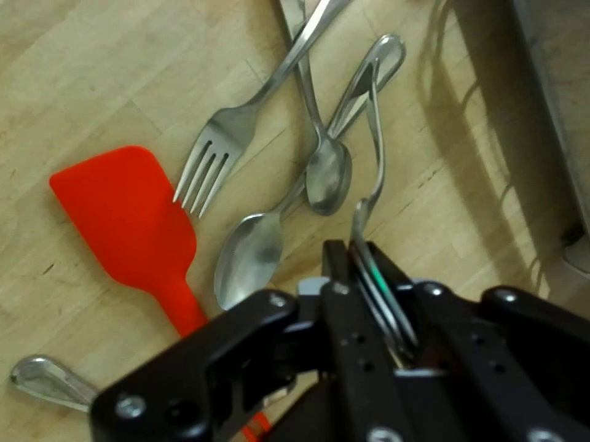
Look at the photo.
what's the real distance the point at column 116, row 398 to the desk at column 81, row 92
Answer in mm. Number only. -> 183
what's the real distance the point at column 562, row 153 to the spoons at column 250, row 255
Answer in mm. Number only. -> 207
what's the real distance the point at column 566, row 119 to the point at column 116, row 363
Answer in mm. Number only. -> 310
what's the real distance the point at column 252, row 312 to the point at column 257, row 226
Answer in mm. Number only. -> 164
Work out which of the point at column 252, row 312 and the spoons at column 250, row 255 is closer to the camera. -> point at column 252, row 312
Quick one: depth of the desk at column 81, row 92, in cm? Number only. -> 21.9
